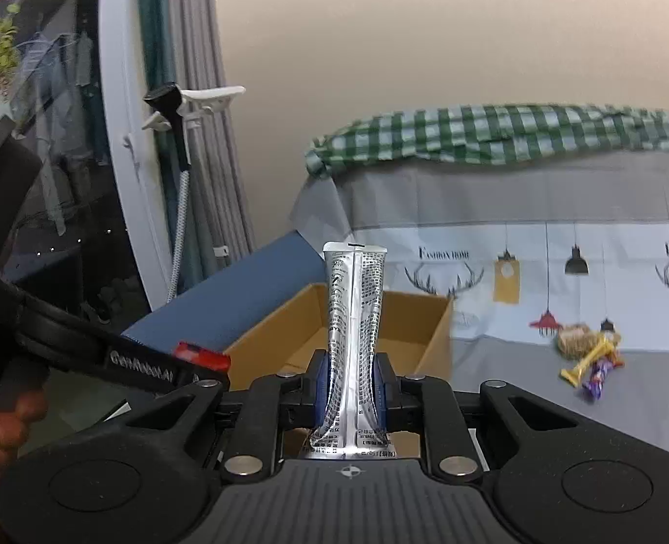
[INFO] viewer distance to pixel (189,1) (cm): 93.8
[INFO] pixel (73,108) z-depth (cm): 119.3
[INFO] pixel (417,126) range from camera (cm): 84.4
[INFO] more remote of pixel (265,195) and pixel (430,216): pixel (265,195)
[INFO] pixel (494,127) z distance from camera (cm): 75.7
